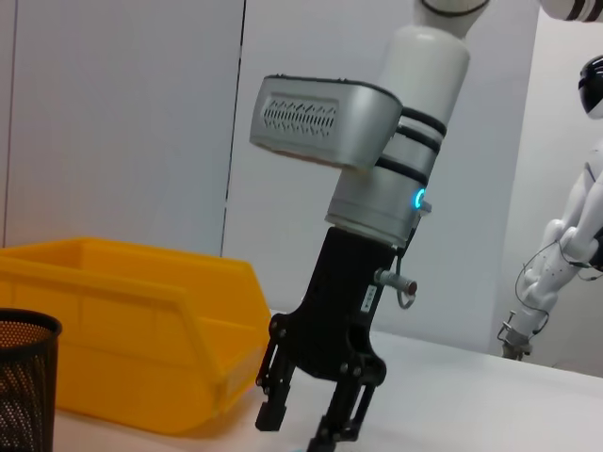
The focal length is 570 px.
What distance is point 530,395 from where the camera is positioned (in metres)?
0.617

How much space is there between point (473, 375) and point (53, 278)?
466 millimetres

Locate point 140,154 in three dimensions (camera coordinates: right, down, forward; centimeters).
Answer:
(-17.8, -8.5, 66.7)

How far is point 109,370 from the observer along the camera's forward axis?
0.448 m

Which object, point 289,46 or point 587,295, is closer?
point 289,46

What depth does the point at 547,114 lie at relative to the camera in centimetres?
229.5

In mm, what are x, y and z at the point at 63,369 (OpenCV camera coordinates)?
(-183, 112, 459)

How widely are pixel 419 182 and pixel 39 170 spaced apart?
0.350 metres

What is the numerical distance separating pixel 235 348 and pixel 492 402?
26.8cm

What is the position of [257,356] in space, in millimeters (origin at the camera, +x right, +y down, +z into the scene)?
(-33, 113, 507)

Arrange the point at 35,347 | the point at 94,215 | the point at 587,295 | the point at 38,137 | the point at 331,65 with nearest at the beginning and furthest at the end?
the point at 35,347 → the point at 38,137 → the point at 94,215 → the point at 331,65 → the point at 587,295

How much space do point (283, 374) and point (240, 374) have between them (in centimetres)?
7.0

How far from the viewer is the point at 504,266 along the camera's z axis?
2.401 meters

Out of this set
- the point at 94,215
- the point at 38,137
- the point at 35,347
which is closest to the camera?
the point at 35,347

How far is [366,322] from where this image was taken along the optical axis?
0.380 m

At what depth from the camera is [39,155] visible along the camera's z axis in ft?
1.725

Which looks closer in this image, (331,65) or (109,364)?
(109,364)

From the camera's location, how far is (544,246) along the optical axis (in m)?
2.031

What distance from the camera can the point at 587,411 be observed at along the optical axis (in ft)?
1.931

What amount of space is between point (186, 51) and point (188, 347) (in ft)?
1.429

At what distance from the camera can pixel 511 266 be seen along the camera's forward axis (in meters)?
2.396

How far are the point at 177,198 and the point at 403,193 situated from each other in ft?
1.456
